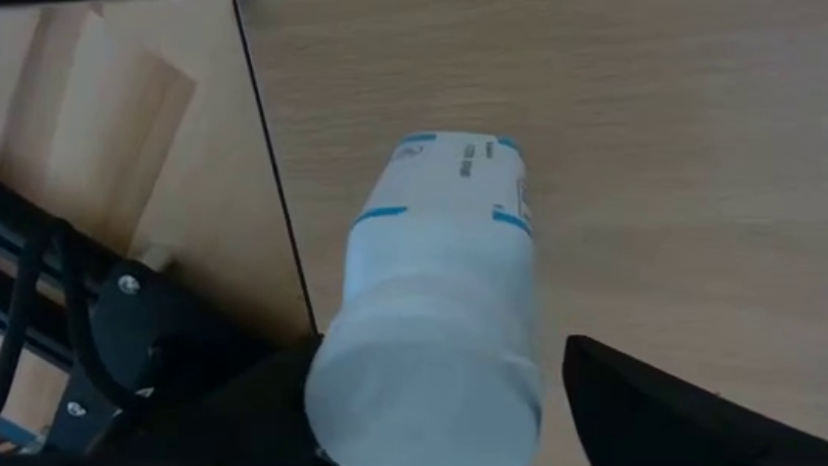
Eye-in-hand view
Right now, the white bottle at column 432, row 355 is 0.032 m from the gripper tips.
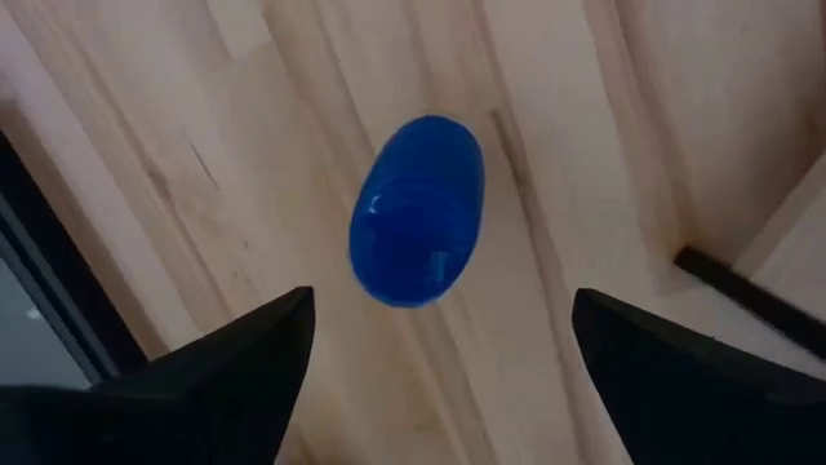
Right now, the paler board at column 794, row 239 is 0.154 m from the gripper tips.
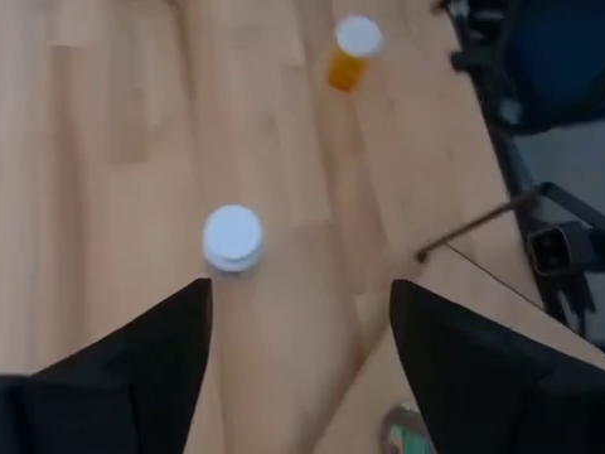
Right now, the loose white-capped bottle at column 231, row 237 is 0.209 m from the gripper tips.
